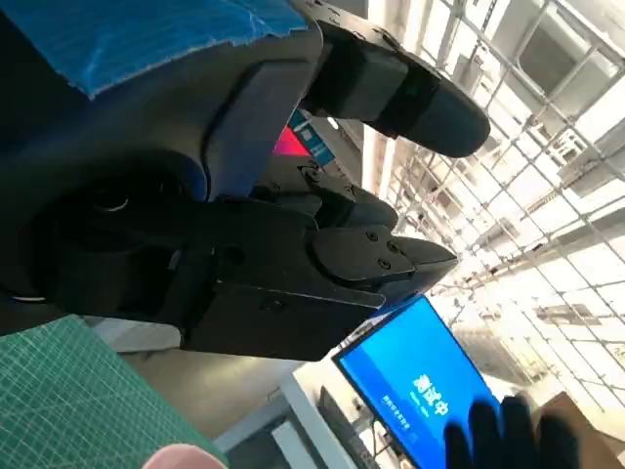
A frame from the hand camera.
(1) How far into the scene is the point at [422, 445], counting from the camera?
Solution: 109 cm
(2) Which is at a greater distance from the camera, the point at [51, 402] or the point at [359, 372]?
Solution: The point at [359, 372]
(3) Depth check: is the point at [432, 389] in front of the point at [190, 438] from the camera's point of view?
Solution: No
(4) I want to know how far the point at [422, 425] is from the camera.
Solution: 110 cm
(5) Depth of the point at [397, 414] from the viewer?
Solution: 111 cm
